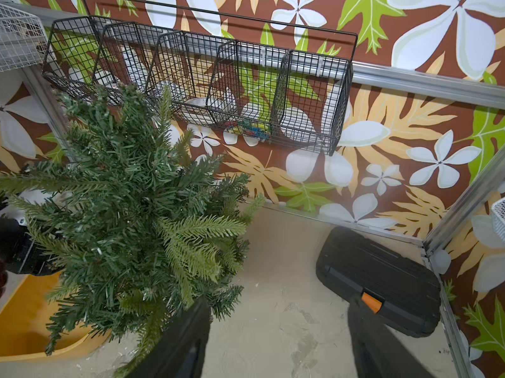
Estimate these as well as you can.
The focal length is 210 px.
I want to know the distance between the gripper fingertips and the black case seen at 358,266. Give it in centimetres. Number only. 42.2
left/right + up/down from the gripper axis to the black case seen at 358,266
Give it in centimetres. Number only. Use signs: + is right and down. [17.2, 26.2]
